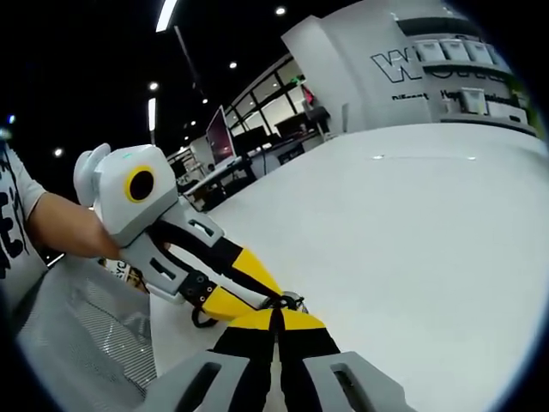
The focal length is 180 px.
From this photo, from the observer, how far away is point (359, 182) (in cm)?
31.2

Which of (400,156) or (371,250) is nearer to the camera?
(371,250)

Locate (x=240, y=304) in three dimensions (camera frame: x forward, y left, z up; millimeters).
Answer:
(119, 26, -62)

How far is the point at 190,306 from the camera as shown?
201 mm

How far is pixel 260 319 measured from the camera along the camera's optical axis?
0.279 ft

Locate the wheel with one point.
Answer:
[292,300]

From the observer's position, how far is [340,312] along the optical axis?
0.124 meters

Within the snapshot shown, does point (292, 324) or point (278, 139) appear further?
point (278, 139)

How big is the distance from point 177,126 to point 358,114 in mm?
3805

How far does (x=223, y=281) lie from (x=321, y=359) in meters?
0.194

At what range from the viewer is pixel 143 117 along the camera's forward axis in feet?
7.337

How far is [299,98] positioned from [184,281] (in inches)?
142.67

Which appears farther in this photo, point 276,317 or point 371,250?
point 371,250

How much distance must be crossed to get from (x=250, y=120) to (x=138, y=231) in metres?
4.596

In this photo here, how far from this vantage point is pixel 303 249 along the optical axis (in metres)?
0.217

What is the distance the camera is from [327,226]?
0.238 metres

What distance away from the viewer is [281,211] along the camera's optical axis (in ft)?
1.125

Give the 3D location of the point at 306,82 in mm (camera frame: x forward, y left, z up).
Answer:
(1976, -422, 1889)
